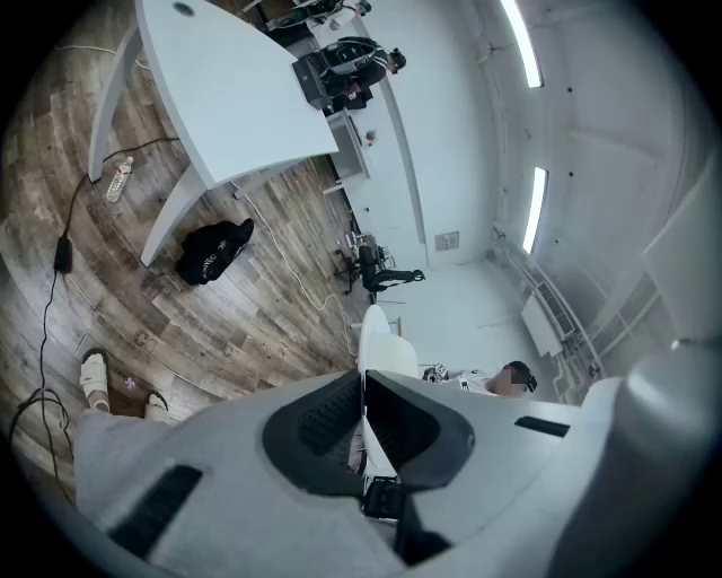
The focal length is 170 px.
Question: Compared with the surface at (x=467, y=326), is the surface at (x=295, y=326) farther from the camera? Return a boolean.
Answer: false

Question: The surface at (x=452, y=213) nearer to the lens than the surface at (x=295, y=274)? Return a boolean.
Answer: false

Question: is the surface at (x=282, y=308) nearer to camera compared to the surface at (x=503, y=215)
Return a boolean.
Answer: true

